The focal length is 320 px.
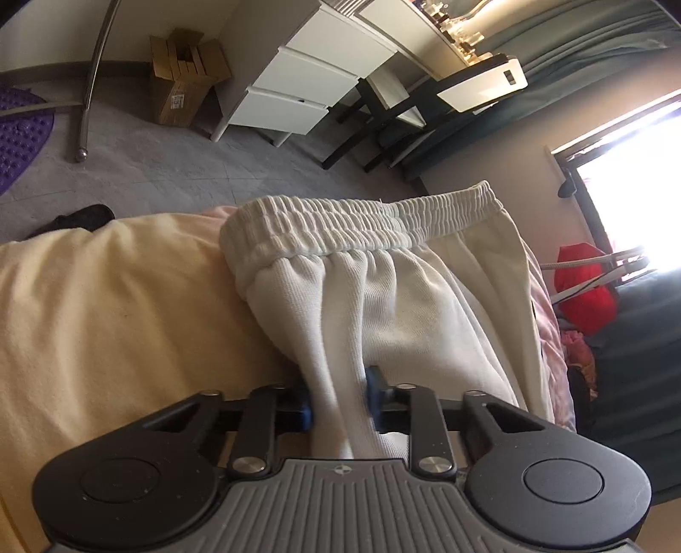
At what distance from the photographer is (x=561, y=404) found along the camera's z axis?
0.58 m

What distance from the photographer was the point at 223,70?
0.79m

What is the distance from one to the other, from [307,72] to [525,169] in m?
1.28

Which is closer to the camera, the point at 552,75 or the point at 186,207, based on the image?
the point at 186,207

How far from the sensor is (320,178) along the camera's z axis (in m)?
1.31

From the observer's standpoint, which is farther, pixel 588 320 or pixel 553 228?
pixel 553 228

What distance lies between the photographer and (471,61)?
3.568ft

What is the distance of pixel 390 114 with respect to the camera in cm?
107.6

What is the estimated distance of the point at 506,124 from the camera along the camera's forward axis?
1399 mm

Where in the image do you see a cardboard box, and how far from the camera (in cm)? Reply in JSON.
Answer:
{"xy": [183, 77], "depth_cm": 70.1}

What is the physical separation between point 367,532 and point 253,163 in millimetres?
1206

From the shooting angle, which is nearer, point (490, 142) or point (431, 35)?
point (431, 35)

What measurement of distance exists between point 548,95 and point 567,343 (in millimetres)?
1287

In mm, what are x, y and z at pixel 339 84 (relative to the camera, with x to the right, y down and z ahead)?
(-12, -713, 900)

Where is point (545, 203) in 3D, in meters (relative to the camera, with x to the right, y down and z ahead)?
(1.085, -0.502, 1.412)

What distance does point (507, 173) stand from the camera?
4.945 feet

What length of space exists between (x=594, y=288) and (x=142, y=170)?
5.688ft

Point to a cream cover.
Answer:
[107,323]

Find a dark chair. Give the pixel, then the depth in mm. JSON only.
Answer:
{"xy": [383, 119], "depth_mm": 1102}

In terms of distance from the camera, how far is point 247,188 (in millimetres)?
1018
